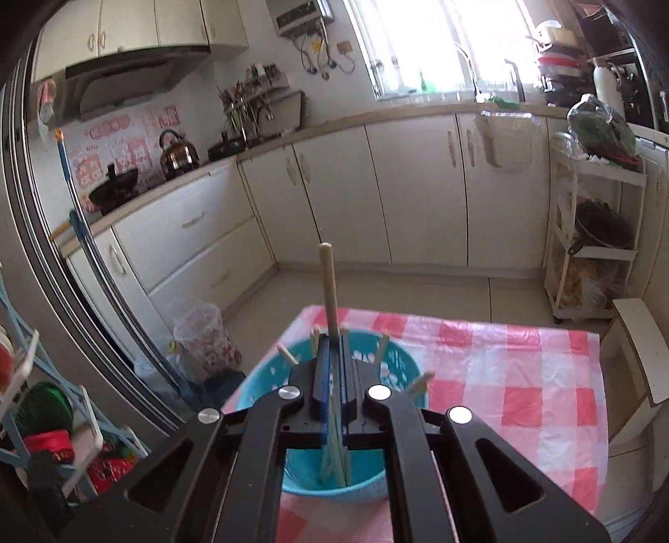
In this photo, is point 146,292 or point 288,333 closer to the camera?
point 288,333

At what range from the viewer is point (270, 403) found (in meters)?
0.072

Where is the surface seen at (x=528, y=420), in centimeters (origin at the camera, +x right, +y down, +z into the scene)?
(22.9, 16.6, 20.4)

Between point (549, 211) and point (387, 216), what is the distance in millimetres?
727

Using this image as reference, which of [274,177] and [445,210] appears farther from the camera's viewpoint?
[274,177]

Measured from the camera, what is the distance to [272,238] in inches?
59.43

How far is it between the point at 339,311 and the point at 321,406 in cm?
40.1

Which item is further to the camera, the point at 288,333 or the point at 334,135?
the point at 334,135

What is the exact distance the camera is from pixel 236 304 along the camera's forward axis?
1.347 meters

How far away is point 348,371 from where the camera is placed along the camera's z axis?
0.303 ft

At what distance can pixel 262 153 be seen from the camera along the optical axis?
1.180 m

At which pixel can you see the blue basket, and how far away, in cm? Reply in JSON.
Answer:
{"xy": [401, 368], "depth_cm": 18.0}

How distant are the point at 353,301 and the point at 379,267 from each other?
0.774 feet

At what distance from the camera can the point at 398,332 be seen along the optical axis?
15.62 inches

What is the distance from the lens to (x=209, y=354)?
881mm

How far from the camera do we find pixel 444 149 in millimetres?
829

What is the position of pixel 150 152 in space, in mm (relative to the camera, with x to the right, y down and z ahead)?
(-1200, -833, 1202)

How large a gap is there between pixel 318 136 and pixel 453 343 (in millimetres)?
1024
